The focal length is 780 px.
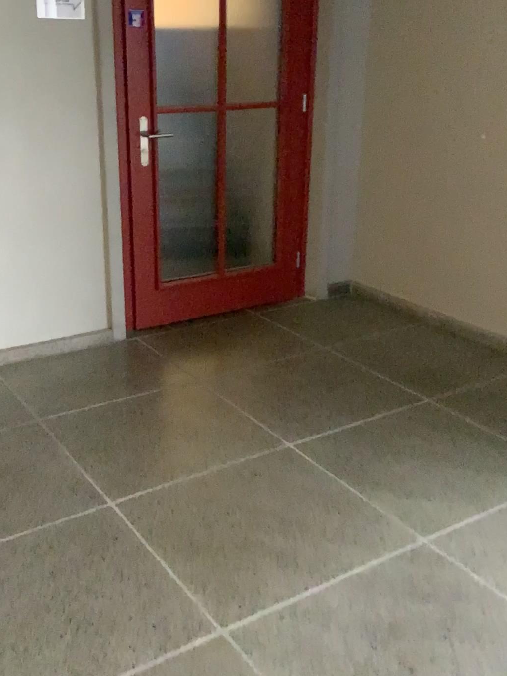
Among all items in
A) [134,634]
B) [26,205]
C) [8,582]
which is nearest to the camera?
[134,634]

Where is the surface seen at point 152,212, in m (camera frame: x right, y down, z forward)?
(-0.51, -0.64, 3.91)

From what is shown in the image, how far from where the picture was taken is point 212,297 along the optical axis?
4212 millimetres

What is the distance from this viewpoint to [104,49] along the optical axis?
3410 millimetres

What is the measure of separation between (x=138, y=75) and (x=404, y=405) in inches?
75.7

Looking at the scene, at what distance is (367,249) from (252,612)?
2.80 metres

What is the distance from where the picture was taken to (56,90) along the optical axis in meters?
3.34

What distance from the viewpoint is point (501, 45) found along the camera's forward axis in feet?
11.5

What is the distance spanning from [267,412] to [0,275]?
136 cm

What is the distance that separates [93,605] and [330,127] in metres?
3.07

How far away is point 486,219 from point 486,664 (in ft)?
7.67

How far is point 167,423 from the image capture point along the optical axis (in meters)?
3.07

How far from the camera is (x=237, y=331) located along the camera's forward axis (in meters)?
4.04

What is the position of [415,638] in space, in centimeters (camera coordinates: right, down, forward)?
(41, 76, 203)

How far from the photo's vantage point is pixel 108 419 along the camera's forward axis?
3.09m

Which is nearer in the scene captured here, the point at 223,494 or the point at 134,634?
the point at 134,634

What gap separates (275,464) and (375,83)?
238 centimetres

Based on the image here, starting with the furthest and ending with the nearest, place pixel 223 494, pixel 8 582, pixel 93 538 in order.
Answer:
pixel 223 494 → pixel 93 538 → pixel 8 582

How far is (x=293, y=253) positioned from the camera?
14.5ft

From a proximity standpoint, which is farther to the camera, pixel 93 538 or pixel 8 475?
pixel 8 475

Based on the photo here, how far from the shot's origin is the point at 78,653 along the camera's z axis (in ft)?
6.35

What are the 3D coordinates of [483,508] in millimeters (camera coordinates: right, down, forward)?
(740, 552, 2573)

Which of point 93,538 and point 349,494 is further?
point 349,494
